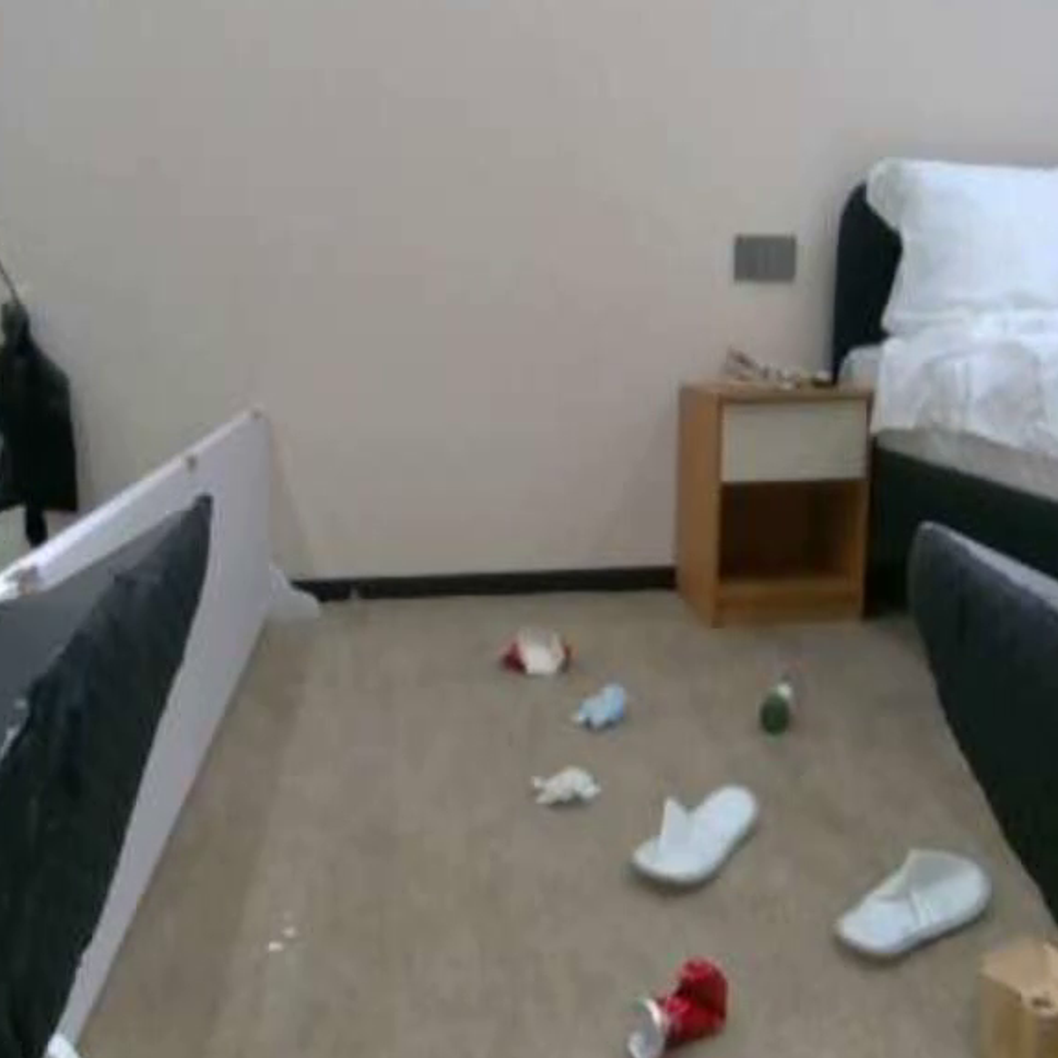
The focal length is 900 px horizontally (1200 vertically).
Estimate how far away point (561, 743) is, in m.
1.672
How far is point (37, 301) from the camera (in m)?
2.299
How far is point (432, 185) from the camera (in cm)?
234.6
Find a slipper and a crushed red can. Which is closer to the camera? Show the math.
Slipper: pixel (935, 893), depth ≈ 119.0 cm
Crushed red can: pixel (690, 1012), depth ≈ 98.8 cm
Compare the depths: 98.8 < 119.0
Closer to the camera: crushed red can
